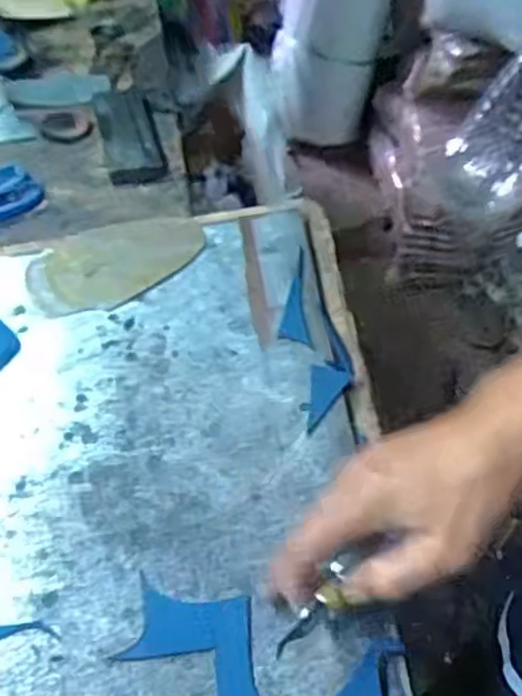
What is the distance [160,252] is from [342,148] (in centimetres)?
178.1

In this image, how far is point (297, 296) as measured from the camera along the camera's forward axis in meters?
0.60

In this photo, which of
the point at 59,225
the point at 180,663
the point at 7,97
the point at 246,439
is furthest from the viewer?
the point at 7,97

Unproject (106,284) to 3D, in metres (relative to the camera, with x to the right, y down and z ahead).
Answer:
(-0.121, -0.048, 0.621)

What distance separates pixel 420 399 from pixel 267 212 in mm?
1279

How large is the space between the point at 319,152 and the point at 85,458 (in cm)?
190.3

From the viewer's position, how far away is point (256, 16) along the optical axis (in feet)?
8.27

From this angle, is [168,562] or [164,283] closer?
[168,562]

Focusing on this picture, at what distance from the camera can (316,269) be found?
0.62 metres

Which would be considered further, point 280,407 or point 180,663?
point 280,407

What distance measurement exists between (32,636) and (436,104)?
1.90 meters

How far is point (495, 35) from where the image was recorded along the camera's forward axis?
6.276ft

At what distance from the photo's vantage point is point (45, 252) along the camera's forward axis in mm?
655

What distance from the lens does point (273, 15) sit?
8.258 ft

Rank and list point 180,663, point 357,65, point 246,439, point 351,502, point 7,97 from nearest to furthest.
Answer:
point 351,502
point 180,663
point 246,439
point 7,97
point 357,65

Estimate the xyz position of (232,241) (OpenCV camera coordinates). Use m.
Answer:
(-0.023, -0.084, 0.641)

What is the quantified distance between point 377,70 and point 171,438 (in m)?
1.99

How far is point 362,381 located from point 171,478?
0.15 meters

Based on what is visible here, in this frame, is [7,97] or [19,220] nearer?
[19,220]

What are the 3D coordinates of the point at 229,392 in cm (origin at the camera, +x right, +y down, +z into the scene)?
(-2.2, 3.2, 54.5)

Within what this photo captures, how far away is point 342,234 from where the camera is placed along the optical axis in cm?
212.4

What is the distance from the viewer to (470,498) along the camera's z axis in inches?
13.98

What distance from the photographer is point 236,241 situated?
64.1 cm
